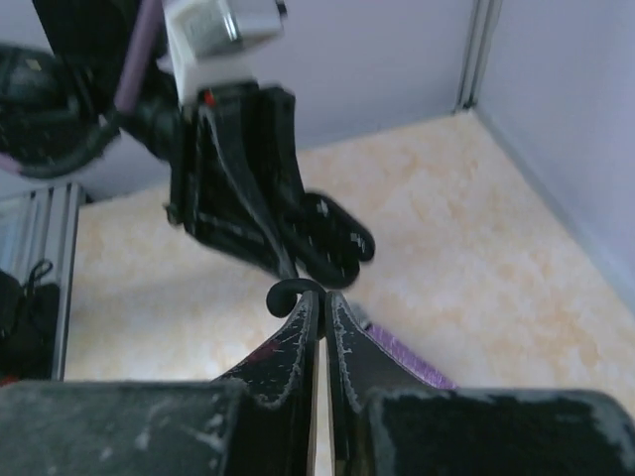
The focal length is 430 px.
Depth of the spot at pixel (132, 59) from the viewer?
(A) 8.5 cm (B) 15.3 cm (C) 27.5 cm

(C)

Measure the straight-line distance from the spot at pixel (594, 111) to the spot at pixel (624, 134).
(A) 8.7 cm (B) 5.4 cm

(B)

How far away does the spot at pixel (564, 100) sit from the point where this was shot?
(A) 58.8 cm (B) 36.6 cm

(A)

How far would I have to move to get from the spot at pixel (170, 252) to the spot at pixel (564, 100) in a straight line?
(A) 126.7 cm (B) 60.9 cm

(B)

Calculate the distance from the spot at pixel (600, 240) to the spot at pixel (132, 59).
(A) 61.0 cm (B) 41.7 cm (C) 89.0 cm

(A)

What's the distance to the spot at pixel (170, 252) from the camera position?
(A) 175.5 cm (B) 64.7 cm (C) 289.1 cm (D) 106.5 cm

(B)

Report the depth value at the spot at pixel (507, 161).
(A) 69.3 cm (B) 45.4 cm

(A)

